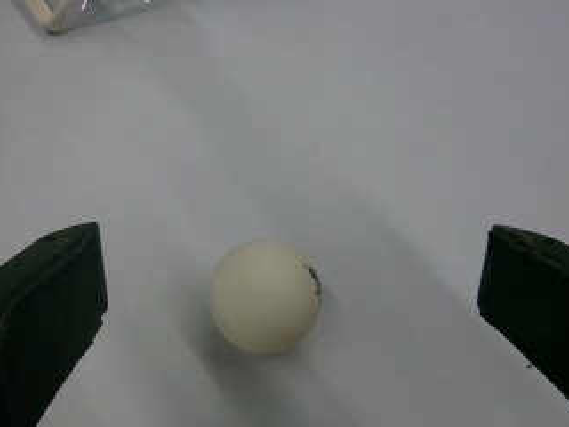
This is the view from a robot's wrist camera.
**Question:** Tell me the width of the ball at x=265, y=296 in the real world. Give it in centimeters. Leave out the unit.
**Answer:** 3.7

